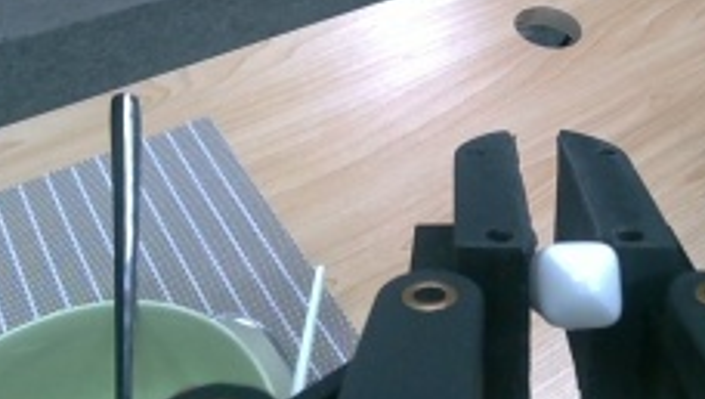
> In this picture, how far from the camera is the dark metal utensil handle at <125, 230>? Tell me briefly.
The depth of the dark metal utensil handle at <125, 230> is 9.8 inches.
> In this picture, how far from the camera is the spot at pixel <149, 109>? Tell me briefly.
The depth of the spot at pixel <149, 109> is 16.3 inches.
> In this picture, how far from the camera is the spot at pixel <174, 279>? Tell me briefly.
The depth of the spot at pixel <174, 279> is 13.4 inches.
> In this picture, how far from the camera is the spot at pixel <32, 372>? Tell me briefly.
The depth of the spot at pixel <32, 372> is 9.9 inches.
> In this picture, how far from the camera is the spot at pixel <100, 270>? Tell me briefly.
The depth of the spot at pixel <100, 270> is 13.5 inches.
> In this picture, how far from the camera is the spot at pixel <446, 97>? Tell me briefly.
The depth of the spot at pixel <446, 97> is 16.5 inches.
